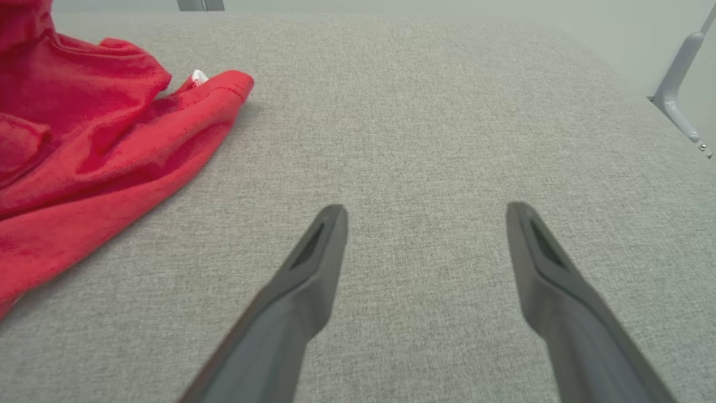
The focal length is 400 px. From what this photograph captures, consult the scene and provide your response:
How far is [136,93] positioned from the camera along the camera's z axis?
0.763ft

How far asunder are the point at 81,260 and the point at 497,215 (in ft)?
0.669

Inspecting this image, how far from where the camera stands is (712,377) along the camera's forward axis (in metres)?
0.160

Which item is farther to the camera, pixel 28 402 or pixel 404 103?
pixel 404 103

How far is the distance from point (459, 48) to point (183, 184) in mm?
260

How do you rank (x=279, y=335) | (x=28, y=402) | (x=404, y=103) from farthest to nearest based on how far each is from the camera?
(x=404, y=103) > (x=28, y=402) > (x=279, y=335)

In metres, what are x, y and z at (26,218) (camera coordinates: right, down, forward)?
(-0.140, 0.007, 0.185)

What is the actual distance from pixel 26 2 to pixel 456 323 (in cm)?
24.1

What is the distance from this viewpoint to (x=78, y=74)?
0.731ft

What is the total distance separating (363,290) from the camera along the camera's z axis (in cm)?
18.8

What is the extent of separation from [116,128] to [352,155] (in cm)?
12.3

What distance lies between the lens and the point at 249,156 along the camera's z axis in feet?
0.795

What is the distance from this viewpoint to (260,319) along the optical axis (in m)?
0.078

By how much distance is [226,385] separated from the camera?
0.066 meters

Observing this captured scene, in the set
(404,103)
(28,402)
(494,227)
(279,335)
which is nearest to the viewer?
(279,335)

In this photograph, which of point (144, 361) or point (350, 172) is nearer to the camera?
point (144, 361)

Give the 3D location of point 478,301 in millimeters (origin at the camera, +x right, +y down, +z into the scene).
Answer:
(57, 47, 185)

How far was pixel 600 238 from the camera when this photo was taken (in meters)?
0.211

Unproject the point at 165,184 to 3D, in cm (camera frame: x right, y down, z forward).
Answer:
(-9.6, -0.9, 21.4)

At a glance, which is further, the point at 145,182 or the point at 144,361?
the point at 145,182

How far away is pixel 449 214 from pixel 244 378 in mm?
166

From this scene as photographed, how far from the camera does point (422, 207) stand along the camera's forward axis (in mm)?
220

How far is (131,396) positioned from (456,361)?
126 mm
